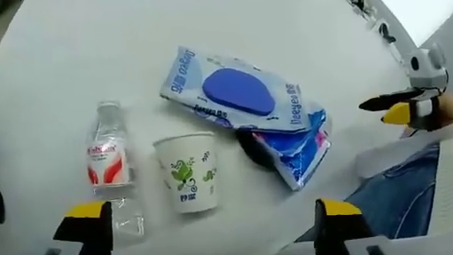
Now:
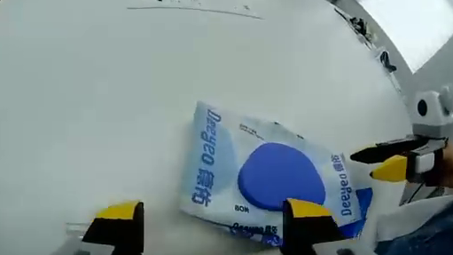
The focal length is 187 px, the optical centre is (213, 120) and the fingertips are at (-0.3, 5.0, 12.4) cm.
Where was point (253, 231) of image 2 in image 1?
[209, 113]
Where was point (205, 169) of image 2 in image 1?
[180, 75]
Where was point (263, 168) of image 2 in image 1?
[221, 80]
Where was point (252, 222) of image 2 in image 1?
[208, 106]
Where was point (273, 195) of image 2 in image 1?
[226, 96]
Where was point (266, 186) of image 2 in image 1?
[222, 90]
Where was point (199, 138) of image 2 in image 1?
[178, 61]
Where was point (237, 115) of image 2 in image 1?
[207, 53]
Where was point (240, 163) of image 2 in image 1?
[205, 76]
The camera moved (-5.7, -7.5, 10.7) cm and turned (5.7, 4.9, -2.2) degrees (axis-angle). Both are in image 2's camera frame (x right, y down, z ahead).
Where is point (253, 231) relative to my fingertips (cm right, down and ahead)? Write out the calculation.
Match in image 1: (209, 113)
Lens distortion: too large to triangulate
Estimated depth ≈ 13.0 cm
Right of the camera ≈ 3.2 cm
Down from the camera ≈ 9.0 cm
Offset = (right, down, depth) - fingertips = (3.2, 9.0, 13.0) - (-0.3, 5.0, 12.4) = (3.5, 4.0, 0.6) cm
Between the fingers? no
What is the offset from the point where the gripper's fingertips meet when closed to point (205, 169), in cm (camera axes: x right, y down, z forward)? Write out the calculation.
Match in image 1: (180, 75)
Lens distortion: small
Without the rotation = (180, 75) rotated by (-5.7, -4.9, 2.2) degrees = (165, 92)
Disparity in y = 92 - 169 = -77 px
Pixels from centre = 92 - 120 = -28 px
Depth = (focal length * move down - pixels from centre * move ahead) / disparity = (187 * (-7.5) - (-28) * 10.7) / (-77) = (-1402.5 - (-299.6)) / (-77) = -1102.9 / (-77) = 14.3 cm
Right of the camera = (x - centre x) * depth / focal length = (205 - 213) * 14.3 / 187 = -0.6 cm
Down from the camera = (y - centre y) * depth / focal length = (169 - 120) * 14.3 / 187 = 3.7 cm
Offset = (right, down, depth) - fingertips = (-0.6, 3.7, 14.3) - (-0.3, 5.0, 12.4) = (-0.3, -1.3, 1.9) cm
Between the fingers? no
